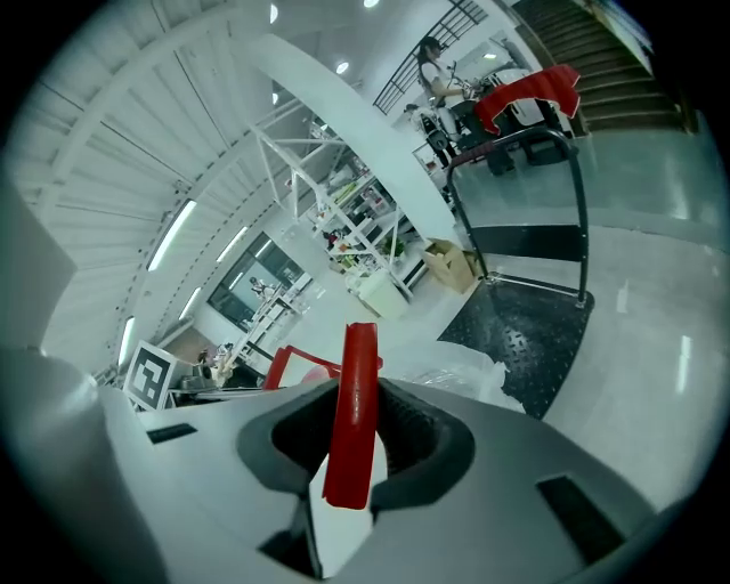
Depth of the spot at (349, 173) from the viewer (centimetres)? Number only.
127.5
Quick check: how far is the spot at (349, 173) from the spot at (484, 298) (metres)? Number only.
1.369
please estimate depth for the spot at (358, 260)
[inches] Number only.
109.4
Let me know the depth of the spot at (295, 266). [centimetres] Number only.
574.6
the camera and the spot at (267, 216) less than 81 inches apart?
no
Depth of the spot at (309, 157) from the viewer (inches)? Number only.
41.0
